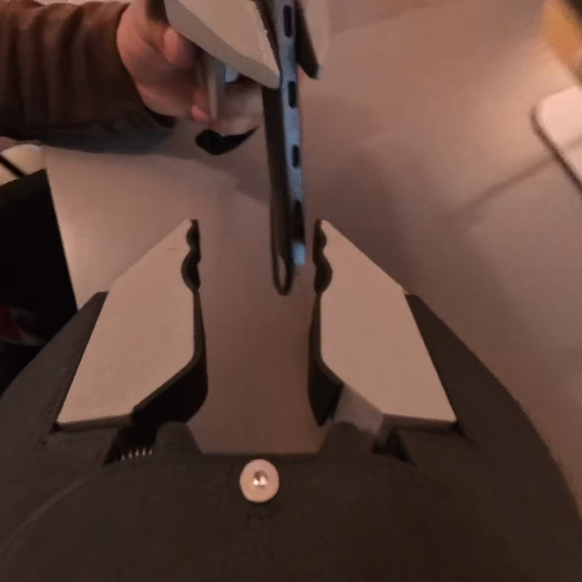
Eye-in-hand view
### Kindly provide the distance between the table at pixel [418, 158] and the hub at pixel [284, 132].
9.3 inches

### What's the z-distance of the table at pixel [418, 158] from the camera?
12.0 inches

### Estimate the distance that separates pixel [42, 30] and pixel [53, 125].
2.6 inches

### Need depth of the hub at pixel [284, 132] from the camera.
4.4 inches

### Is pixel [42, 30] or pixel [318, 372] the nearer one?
pixel [318, 372]

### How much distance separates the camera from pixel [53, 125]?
9.2 inches

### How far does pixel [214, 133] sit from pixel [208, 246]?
3.5 inches

